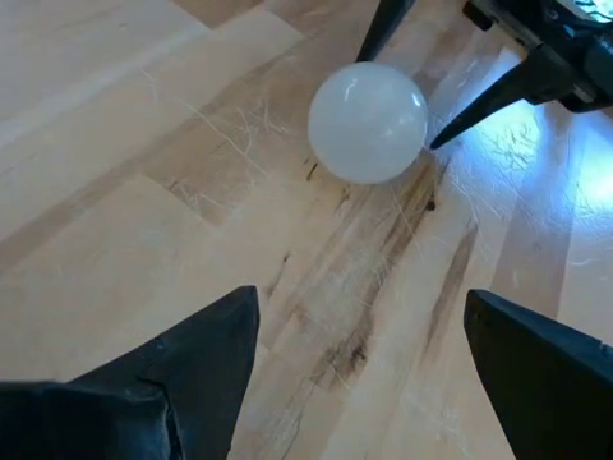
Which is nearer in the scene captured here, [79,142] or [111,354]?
[111,354]

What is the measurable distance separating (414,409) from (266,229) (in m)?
0.10

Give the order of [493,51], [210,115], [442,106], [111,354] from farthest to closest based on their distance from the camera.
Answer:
[493,51], [442,106], [210,115], [111,354]

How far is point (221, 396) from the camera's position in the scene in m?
0.08

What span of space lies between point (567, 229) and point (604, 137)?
161 mm

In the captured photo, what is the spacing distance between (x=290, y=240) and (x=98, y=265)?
0.275 feet

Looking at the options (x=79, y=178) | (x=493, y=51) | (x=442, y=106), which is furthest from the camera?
(x=493, y=51)

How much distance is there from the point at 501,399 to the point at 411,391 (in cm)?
10.2

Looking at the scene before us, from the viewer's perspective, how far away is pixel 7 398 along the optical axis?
3.6 cm

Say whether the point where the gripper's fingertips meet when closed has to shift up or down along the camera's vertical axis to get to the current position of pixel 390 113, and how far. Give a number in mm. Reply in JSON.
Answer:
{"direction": "up", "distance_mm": 77}

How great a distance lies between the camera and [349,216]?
0.732 feet

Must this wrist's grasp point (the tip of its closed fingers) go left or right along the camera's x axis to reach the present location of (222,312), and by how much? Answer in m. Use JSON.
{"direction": "left", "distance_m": 0.029}

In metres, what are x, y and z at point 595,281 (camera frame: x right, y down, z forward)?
(0.194, 0.035, 0.272)

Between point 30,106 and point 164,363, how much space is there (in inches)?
7.13

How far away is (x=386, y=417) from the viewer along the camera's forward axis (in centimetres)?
17.1

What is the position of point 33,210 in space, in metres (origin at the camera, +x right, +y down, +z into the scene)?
(-0.109, -0.008, 0.166)

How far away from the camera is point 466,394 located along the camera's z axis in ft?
0.62

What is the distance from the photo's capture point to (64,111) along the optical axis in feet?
0.64

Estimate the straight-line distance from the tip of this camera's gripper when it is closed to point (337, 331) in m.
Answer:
0.08

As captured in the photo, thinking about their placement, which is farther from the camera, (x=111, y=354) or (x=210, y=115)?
(x=210, y=115)

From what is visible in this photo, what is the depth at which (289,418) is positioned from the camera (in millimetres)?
157

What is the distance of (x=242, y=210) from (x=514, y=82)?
171 mm

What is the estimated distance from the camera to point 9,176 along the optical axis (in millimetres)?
170

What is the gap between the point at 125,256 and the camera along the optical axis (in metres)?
0.17

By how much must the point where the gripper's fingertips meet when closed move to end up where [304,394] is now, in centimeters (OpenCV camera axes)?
(-1.2, 4.5, 5.5)

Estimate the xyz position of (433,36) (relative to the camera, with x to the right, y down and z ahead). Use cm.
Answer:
(11.2, -17.0, 36.2)

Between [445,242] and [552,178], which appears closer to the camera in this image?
[445,242]
